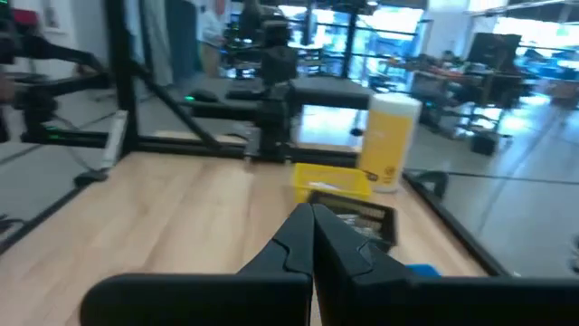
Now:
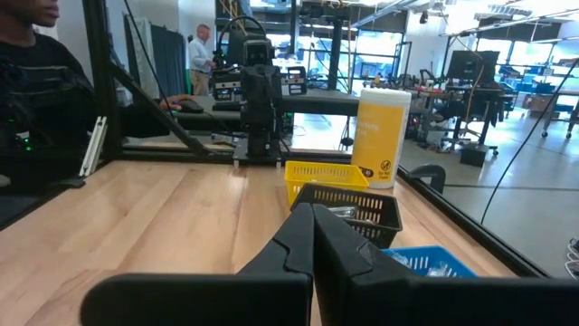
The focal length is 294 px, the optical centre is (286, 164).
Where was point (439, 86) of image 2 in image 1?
[457, 69]
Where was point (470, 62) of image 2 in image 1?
[492, 47]
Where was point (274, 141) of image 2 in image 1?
[284, 139]
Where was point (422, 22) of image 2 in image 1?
out of view
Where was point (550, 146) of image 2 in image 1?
[569, 136]
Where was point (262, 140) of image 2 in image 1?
[273, 138]
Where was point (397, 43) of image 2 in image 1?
[418, 21]
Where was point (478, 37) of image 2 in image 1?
[505, 16]
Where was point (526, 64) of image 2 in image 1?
[554, 47]
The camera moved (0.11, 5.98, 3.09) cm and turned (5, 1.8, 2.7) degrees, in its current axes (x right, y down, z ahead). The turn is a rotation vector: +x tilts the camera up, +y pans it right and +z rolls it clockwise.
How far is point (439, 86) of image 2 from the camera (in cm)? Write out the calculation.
Match in image 1: (457, 69)
Lens distortion: small
With the camera's turn undone = (457, 69) rotated by (-5, -1.8, -2.7) degrees = (437, 91)
Disparity in y = 91 - 86 = 5 px, too small to triangulate
Estimated depth ≈ 448.3 cm
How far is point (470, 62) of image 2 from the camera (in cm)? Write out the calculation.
Match in image 1: (492, 47)
Lens distortion: small
With the camera's turn undone = (492, 47) rotated by (-5, -1.8, -2.7) degrees = (468, 69)
Disparity in y = 69 - 62 = 7 px, too small to triangulate
Estimated depth ≈ 379.5 cm
